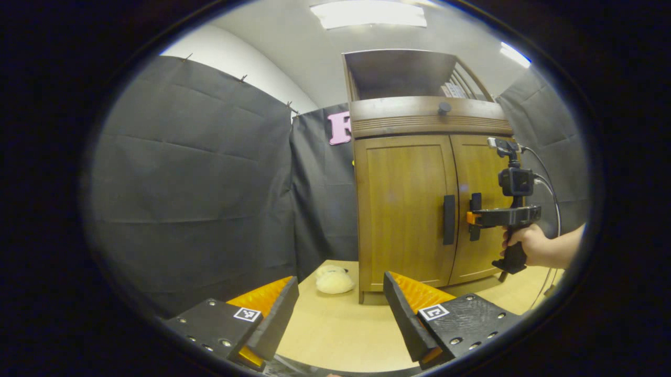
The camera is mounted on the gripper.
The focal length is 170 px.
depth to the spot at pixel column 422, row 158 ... 38.6 centimeters
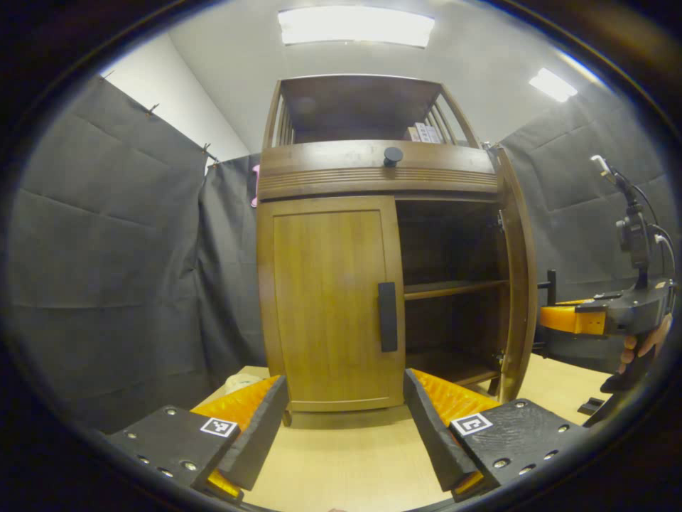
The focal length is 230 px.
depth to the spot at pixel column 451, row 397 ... 8.8 centimeters
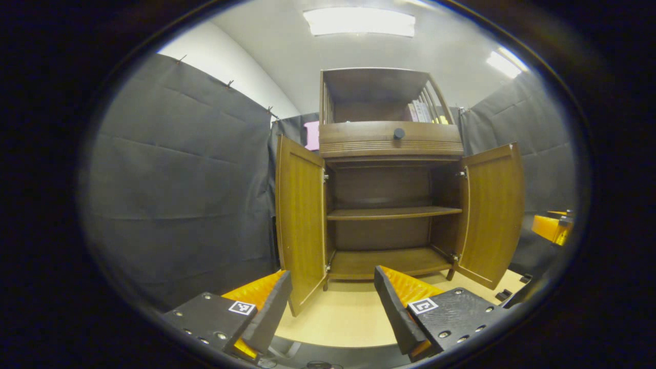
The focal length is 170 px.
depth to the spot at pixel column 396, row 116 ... 91.5 centimeters
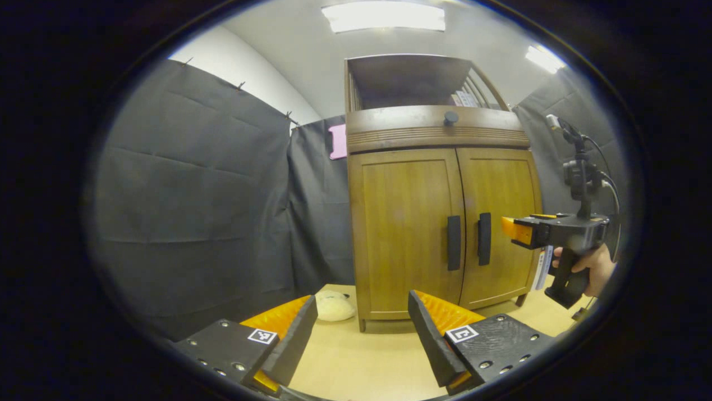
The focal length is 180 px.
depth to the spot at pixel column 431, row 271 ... 35.4 centimeters
